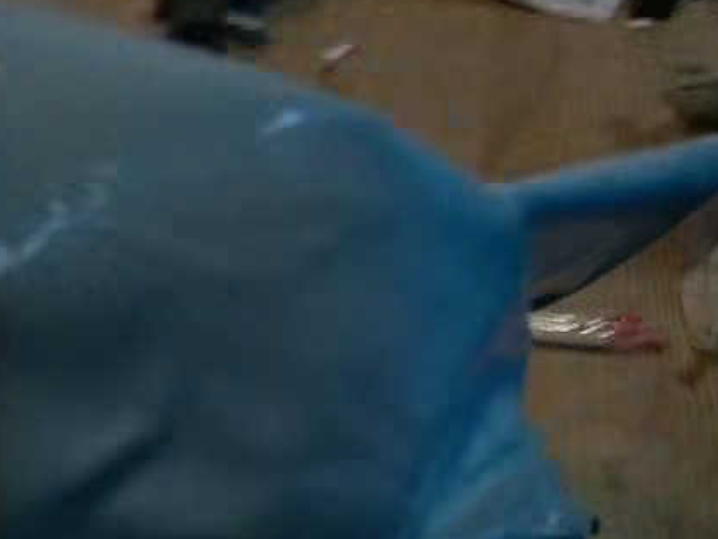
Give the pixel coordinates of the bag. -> (x=133, y=370)
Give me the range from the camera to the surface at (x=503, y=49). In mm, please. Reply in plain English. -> Close to 336 mm.
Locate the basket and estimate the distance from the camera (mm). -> I don't see any basket in this image.
